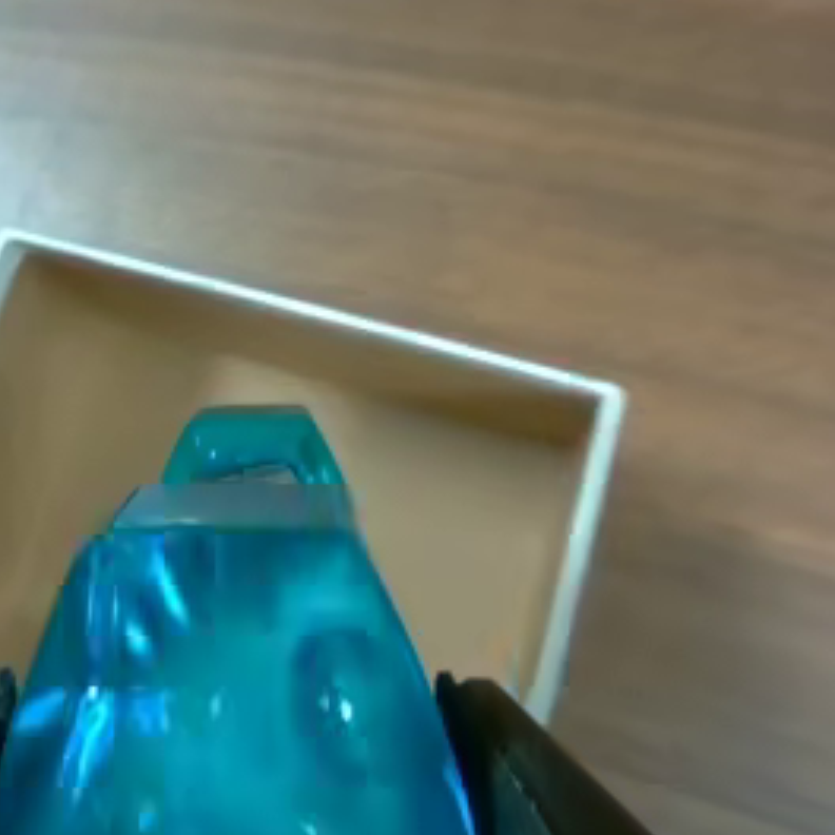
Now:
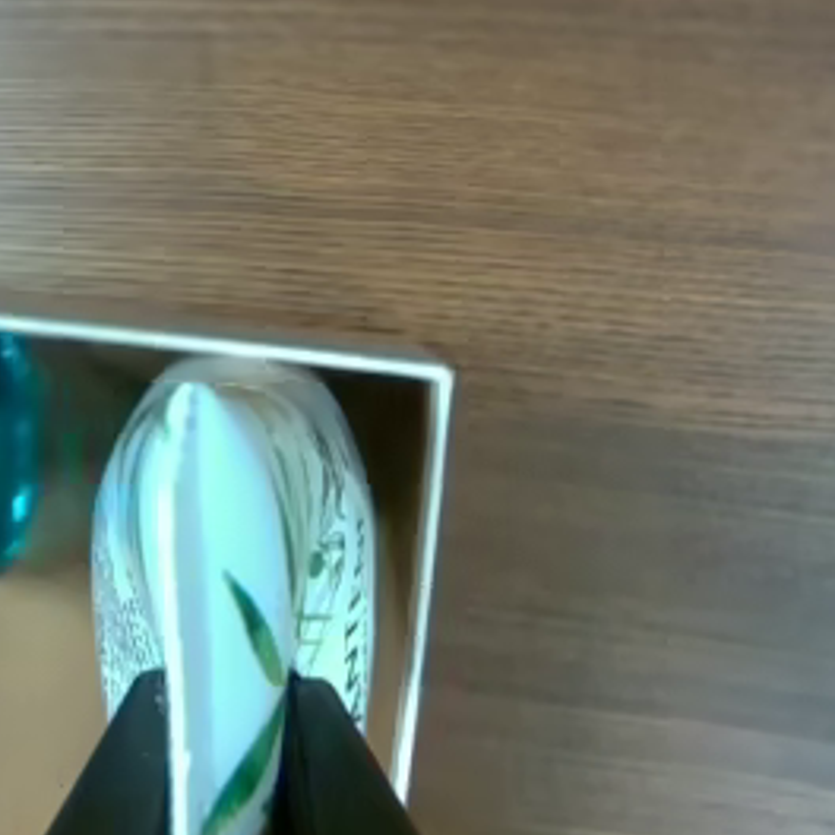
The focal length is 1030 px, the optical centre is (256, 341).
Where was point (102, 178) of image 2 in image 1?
[351, 289]
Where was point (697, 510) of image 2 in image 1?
[796, 634]
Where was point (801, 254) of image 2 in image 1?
out of view
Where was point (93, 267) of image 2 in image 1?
hidden
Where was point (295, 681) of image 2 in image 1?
on the gripper
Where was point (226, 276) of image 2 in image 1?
hidden
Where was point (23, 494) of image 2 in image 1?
hidden
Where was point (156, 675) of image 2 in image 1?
on the gripper
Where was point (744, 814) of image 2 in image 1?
out of view
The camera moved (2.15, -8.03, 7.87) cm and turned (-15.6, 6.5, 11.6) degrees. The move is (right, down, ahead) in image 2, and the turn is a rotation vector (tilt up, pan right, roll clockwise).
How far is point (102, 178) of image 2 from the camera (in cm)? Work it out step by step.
Match in image 1: (351, 289)
Lens distortion: small
Corrected for the turn = (351, 289) rotated by (15.6, -6.5, -11.6) degrees = (193, -8)
Parallax in y = -8 − 178 = -186 px
Pixels from centre = -8 − 341 = -349 px
Depth = (focal length × move down − pixels from centre × move ahead) ÷ parallax = (1030 × (-8.03) − (-349) × 7.87) ÷ (-186) = (-8270.9 − (-2746.63)) ÷ (-186) = -5524.27 ÷ (-186) = 29.7 cm
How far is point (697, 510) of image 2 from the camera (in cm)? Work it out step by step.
Match in image 1: (796, 634)
Lens distortion: small
Corrected for the turn = (796, 634) rotated by (15.6, -6.5, -11.6) degrees = (660, 247)
Parallax in y = 247 − 510 = -263 px
Pixels from centre = 247 − 341 = -94 px
Depth = (focal length × move down − pixels from centre × move ahead) ÷ parallax = (1030 × (-8.03) − (-94) × 7.87) ÷ (-263) = (-8270.9 − (-739.78)) ÷ (-263) = -7531.12 ÷ (-263) = 28.6 cm
